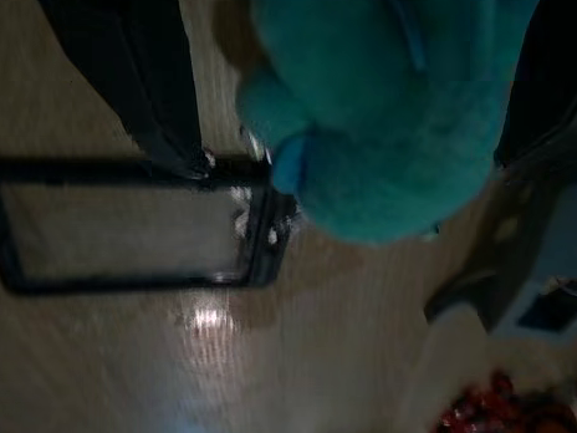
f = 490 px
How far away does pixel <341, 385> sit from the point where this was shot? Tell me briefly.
0.333 m.
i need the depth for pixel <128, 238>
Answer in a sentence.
I'd say 0.192 m.
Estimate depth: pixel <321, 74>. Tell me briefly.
0.128 m, roughly.
